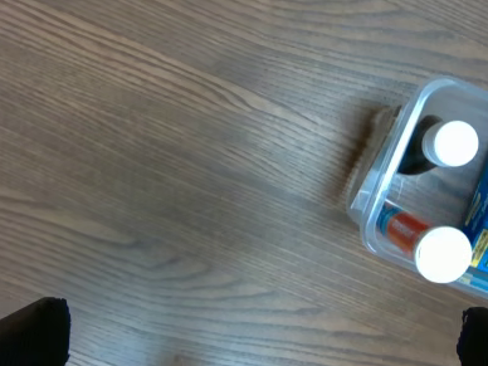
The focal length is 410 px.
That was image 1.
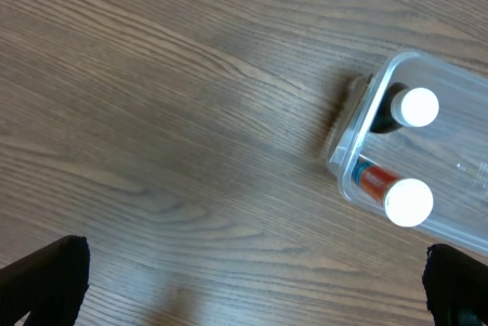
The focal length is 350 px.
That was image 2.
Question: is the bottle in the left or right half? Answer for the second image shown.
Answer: right

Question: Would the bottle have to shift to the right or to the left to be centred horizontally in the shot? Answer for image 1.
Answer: left

